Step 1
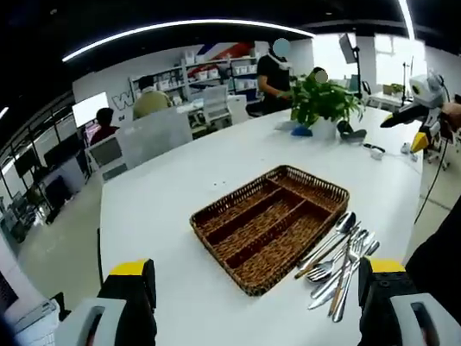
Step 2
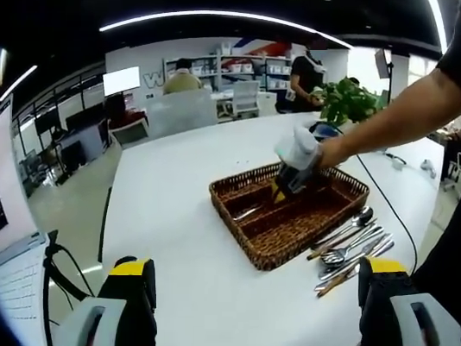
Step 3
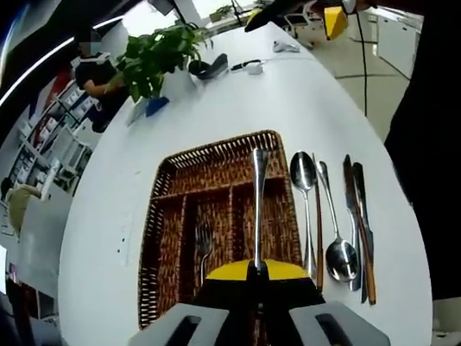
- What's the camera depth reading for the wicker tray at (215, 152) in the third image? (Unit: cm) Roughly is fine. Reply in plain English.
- It's 36 centimetres away.
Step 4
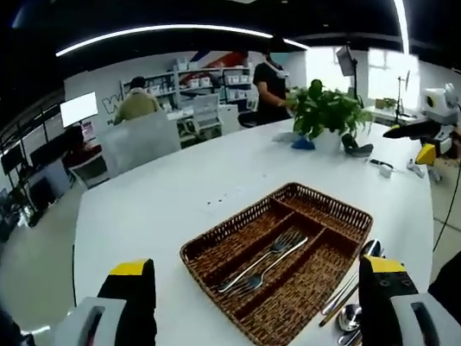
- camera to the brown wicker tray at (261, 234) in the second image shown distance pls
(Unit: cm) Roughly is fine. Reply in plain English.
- Estimated at 35 centimetres.
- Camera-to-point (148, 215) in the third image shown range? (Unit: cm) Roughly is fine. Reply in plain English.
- 31 centimetres or so.
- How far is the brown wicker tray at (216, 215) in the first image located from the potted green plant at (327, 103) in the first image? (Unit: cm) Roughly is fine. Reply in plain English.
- About 65 centimetres apart.
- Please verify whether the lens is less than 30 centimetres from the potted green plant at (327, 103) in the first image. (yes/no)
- no
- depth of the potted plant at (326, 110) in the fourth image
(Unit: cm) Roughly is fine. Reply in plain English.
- Close to 63 centimetres.
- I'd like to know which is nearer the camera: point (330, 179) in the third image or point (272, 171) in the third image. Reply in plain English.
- Point (330, 179) in the third image, it seems.
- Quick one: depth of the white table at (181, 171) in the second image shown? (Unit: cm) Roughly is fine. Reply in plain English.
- Approximately 63 centimetres.
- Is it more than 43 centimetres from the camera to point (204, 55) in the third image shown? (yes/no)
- yes
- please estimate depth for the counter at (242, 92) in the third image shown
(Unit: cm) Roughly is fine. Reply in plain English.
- I'd estimate 51 centimetres.
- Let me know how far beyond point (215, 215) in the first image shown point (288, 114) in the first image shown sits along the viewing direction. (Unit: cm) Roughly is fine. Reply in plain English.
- Roughly 85 centimetres farther from the camera.
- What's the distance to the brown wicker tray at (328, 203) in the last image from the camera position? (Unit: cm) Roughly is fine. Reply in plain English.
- 41 centimetres or so.
